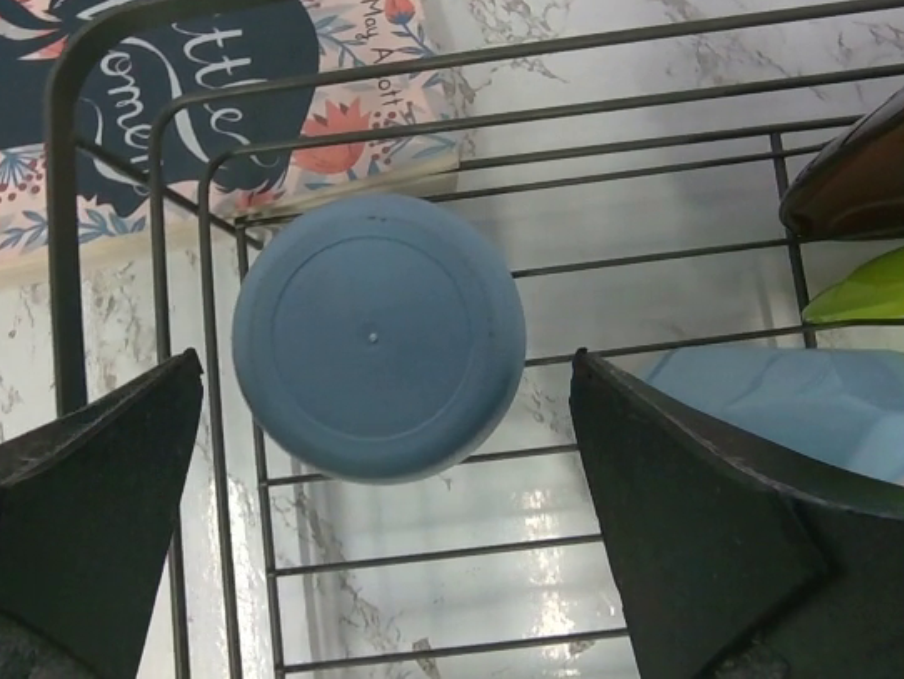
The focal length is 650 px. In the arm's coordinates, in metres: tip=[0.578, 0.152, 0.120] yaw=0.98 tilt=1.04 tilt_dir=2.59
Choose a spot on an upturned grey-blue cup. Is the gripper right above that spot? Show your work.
Upturned grey-blue cup: pixel (377, 337)
Going straight down, the gripper lands at: (383, 371)
Error right in the image ≈ 0.002 m
Error up in the image ≈ 0.005 m
Image right, in the arm's axes = (cos(yaw), sin(yaw)) = (cos(0.98), sin(0.98)) = (0.557, 0.830)
Image up, in the arm's axes = (-sin(yaw), cos(yaw)) = (-0.830, 0.557)
Move = error right * image right + error up * image up = 0.002 * (0.557, 0.830) + 0.005 * (-0.830, 0.557) = (-0.003, 0.004) m
New position = tip + move = (0.578, 0.152) + (-0.003, 0.004) = (0.575, 0.156) m
Length of the move = sqrt((-0.003)^2 + 0.004^2) = 0.005 m
Lined up (within 0.02 m)? 0.005 < 0.02, so yes
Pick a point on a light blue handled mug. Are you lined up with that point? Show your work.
Light blue handled mug: pixel (789, 397)
Going straight down, the gripper lands at: (383, 371)
Error right in the image ≈ 0.085 m
Error up in the image ≈ -0.006 m
Image right, in the arm's axes = (cos(yaw), sin(yaw)) = (cos(0.98), sin(0.98)) = (0.557, 0.830)
Image up, in the arm's axes = (-sin(yaw), cos(yaw)) = (-0.830, 0.557)
Move = error right * image right + error up * image up = 0.085 * (0.557, 0.830) + (-0.006) * (-0.830, 0.557) = (0.052, 0.067) m
New position = tip + move = (0.578, 0.152) + (0.052, 0.067) = (0.630, 0.219) m
Length of the move = sqrt(0.052^2 + 0.067^2) = 0.085 m
Lined up (within 0.02 m)? 0.085 >= 0.02, so no
